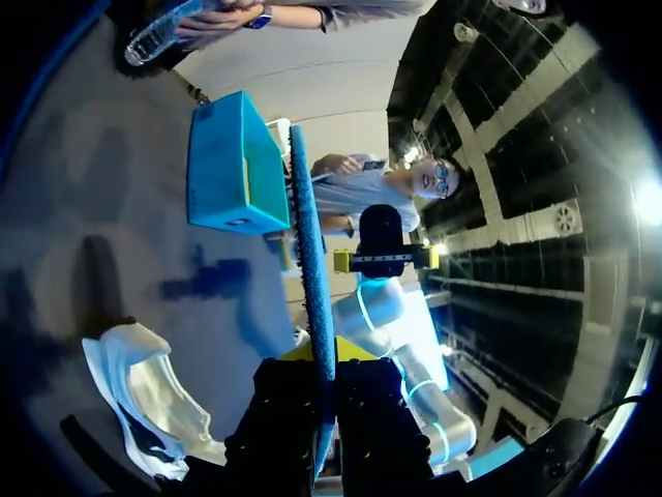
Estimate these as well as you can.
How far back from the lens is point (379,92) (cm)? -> The depth is 178.2 centimetres.
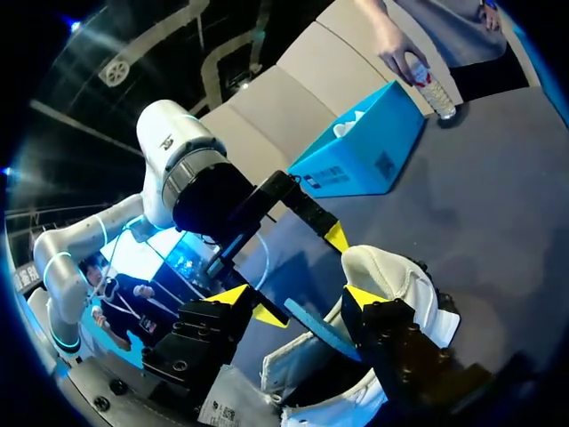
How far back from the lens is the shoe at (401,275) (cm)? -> The depth is 9.8 centimetres.
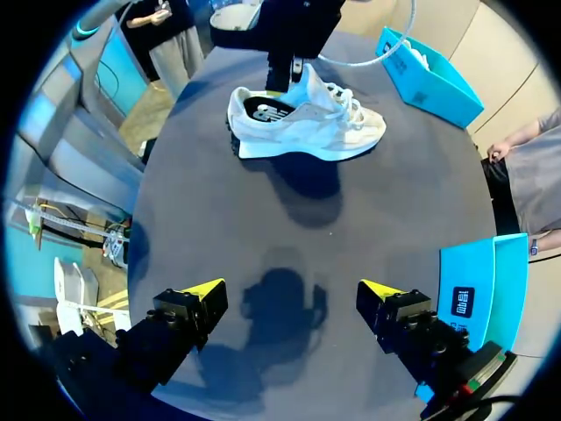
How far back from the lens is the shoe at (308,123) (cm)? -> The depth is 24.5 centimetres.
